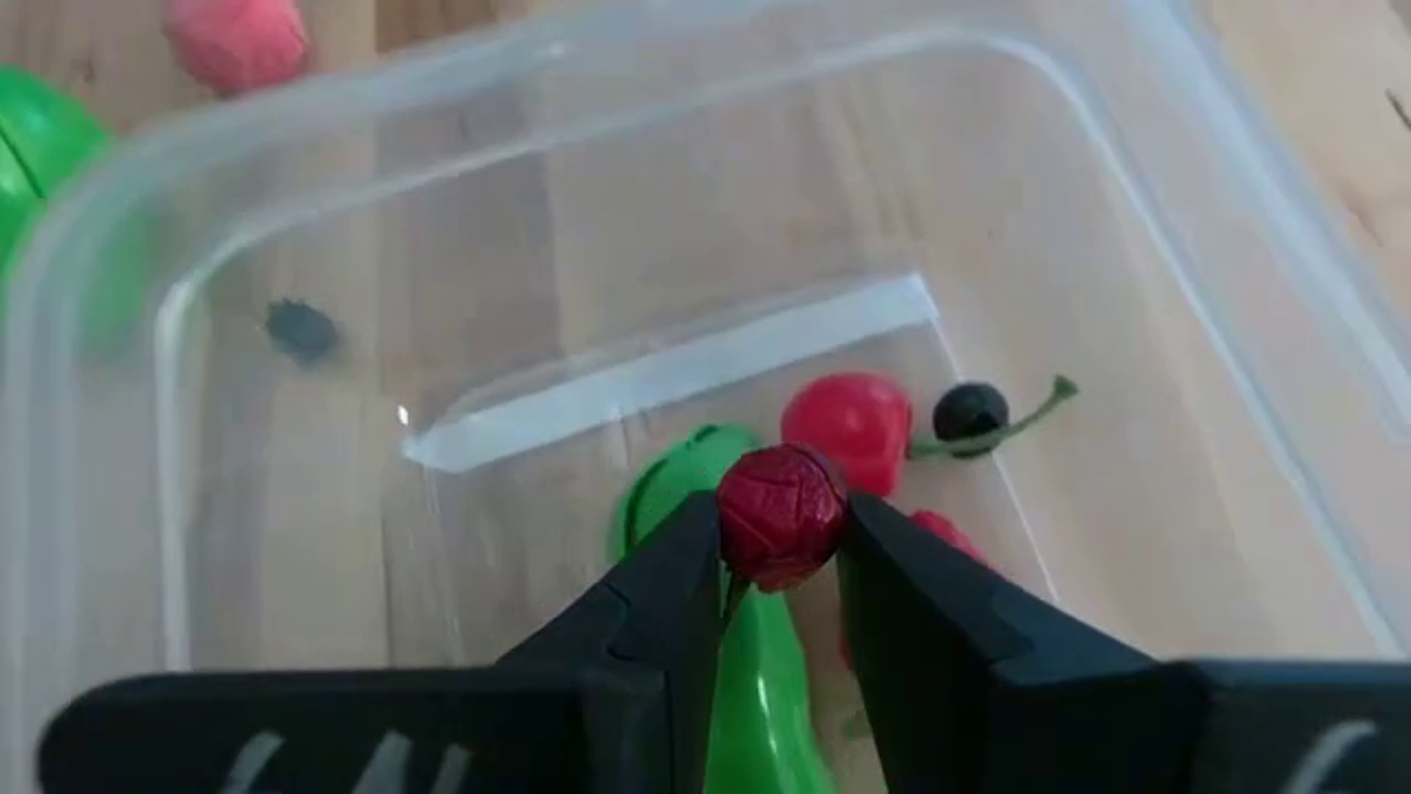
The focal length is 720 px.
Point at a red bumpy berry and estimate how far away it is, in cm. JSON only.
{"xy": [777, 512], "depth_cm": 9.4}
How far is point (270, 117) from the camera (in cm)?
10.8
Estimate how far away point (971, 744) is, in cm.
6.2
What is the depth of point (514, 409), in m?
0.163
